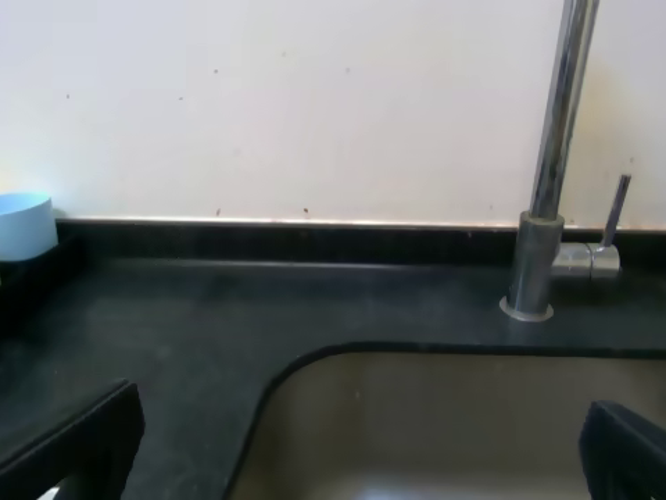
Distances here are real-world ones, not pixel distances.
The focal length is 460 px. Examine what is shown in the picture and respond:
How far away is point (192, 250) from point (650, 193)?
511 mm

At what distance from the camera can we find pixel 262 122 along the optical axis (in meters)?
0.478

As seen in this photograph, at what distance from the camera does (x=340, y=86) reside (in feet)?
1.499

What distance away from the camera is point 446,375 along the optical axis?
37.9 cm

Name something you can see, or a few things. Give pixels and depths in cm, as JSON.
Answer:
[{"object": "faucet", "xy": [551, 181], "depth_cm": 36.5}]

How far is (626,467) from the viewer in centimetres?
8.0

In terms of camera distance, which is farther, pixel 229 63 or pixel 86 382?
pixel 229 63

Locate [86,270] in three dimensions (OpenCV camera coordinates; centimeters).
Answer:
(-27.3, 2.3, 52.2)

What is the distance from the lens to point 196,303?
0.450m

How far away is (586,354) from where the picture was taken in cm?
36.9

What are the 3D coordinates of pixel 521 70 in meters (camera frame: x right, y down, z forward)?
(0.185, -0.176, 0.435)

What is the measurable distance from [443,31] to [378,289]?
0.847 feet

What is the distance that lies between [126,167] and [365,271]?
11.20 inches

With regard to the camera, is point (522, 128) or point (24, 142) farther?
point (24, 142)

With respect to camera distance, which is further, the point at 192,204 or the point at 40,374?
the point at 192,204

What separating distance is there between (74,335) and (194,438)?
7.20 inches

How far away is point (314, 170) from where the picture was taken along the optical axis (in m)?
0.494

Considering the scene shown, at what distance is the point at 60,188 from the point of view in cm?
52.6
